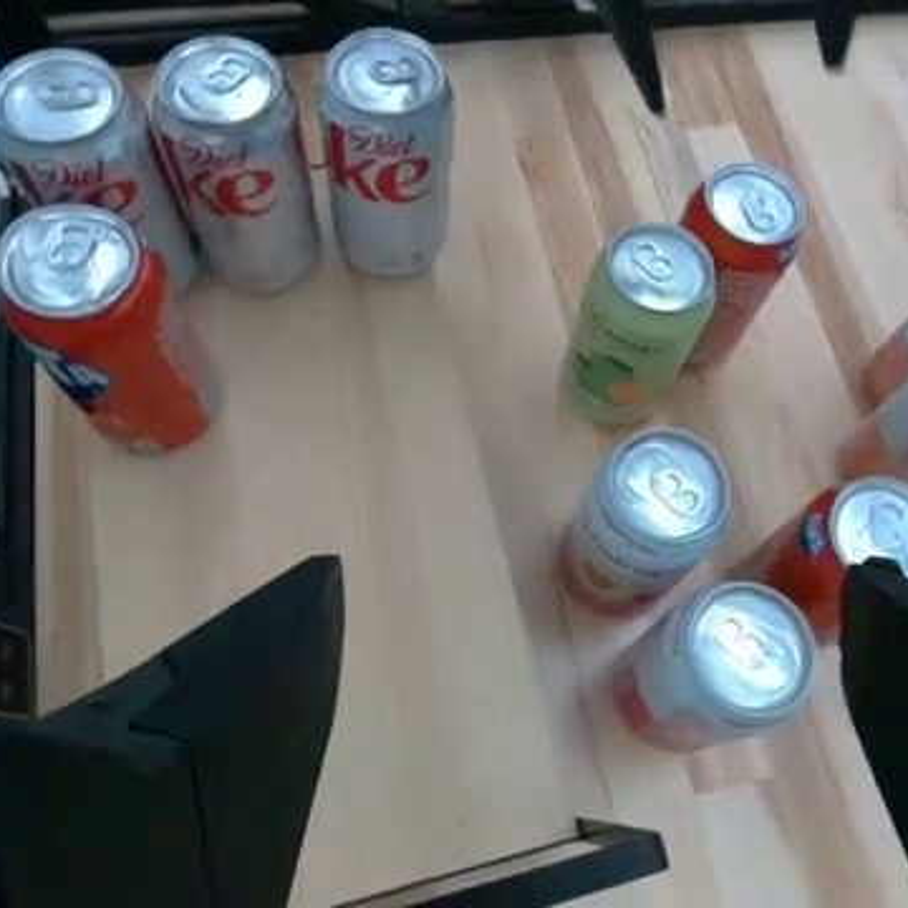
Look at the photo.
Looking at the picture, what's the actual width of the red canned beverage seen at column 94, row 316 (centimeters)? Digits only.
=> 6.3
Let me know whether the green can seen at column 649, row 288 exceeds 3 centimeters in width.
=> Yes
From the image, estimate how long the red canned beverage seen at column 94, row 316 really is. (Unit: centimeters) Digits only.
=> 12.6
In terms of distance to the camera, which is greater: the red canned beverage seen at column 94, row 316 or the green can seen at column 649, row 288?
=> green can
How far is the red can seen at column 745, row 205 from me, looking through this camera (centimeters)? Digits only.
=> 43.4
